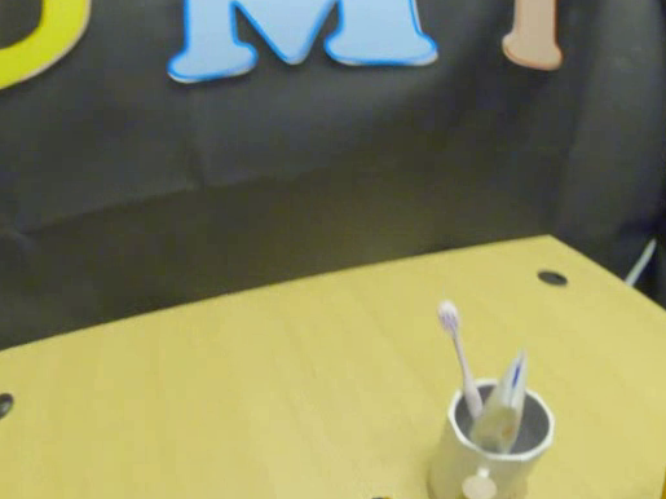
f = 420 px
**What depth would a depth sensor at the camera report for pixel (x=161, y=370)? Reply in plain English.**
Pixel (x=161, y=370) lies at roughly 46 cm from the camera.

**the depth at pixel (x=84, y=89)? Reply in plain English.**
The camera depth at pixel (x=84, y=89) is 46 cm.

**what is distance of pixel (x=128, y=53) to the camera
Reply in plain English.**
The estimated depth of pixel (x=128, y=53) from the camera is 46 cm.

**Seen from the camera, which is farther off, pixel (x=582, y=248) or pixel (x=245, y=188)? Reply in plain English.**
Ranking pixel (x=582, y=248) and pixel (x=245, y=188) by depth, the farther comes out as pixel (x=582, y=248).

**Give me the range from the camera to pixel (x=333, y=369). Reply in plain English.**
The range from the camera to pixel (x=333, y=369) is 46 cm.

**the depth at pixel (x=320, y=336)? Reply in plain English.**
The camera sees pixel (x=320, y=336) at a depth of 52 cm.

